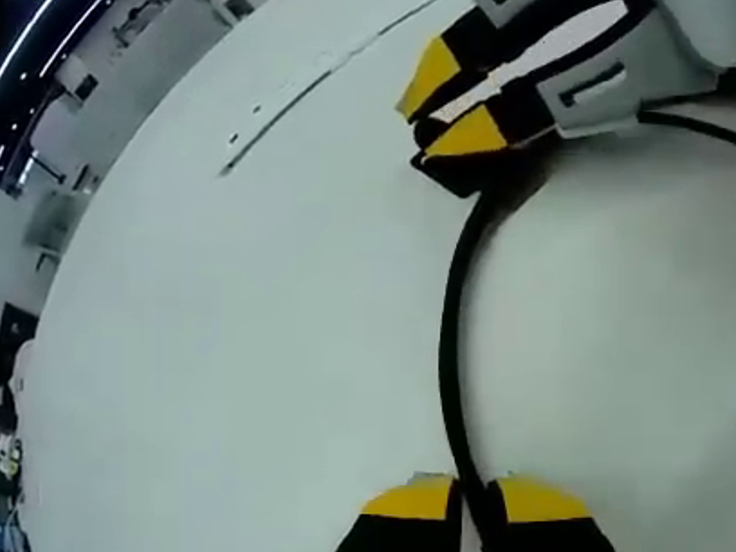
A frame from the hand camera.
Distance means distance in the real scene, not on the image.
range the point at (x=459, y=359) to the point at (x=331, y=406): 2.4 in
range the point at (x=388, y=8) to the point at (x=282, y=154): 7.9 in
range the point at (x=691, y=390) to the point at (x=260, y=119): 13.8 in
